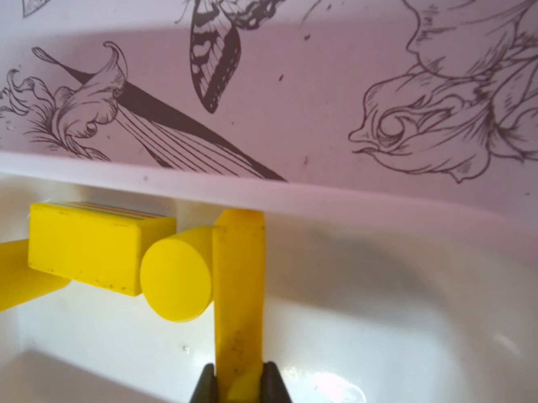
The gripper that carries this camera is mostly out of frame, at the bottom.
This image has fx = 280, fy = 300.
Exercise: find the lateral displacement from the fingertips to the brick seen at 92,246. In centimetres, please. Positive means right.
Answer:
-6.0
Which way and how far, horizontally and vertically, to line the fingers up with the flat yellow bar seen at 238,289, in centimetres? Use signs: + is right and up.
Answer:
[-0.1, 3.5]
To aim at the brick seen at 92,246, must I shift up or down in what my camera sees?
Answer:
up
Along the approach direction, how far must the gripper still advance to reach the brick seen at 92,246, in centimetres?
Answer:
3.3
